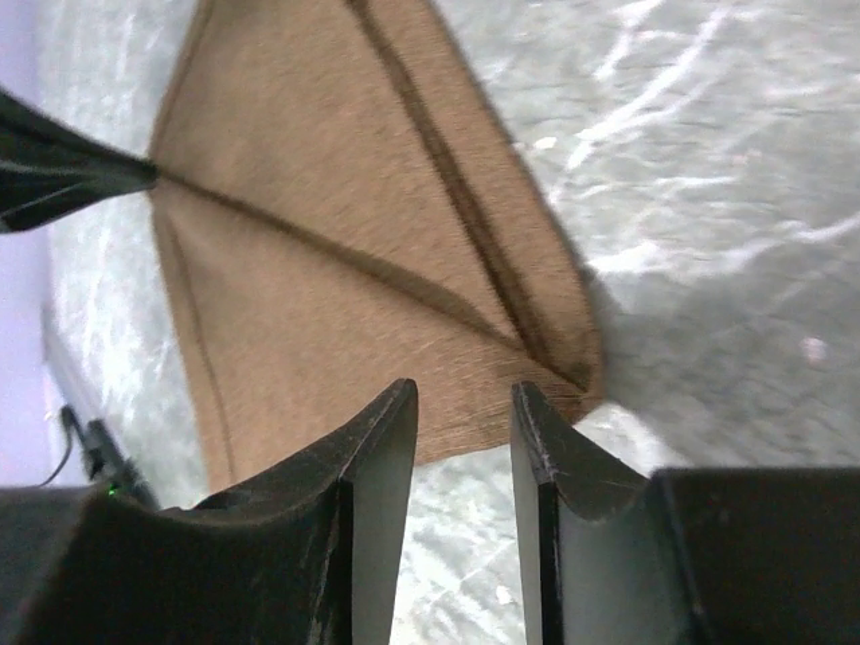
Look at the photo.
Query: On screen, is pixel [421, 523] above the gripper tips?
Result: No
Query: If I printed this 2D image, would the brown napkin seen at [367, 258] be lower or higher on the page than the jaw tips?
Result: Higher
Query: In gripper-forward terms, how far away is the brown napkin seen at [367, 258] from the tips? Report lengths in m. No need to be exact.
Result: Approximately 0.07m
